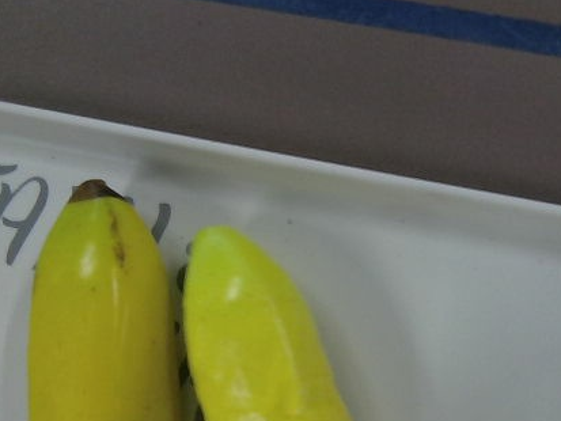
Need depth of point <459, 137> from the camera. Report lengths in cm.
21.3
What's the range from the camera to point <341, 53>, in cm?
22.2
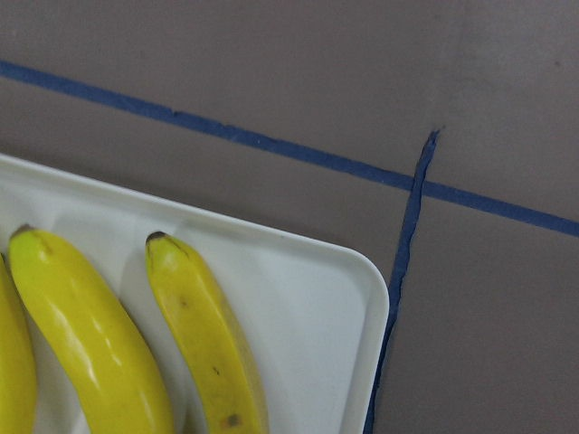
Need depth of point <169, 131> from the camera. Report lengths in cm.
26.9
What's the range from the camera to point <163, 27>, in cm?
27.3
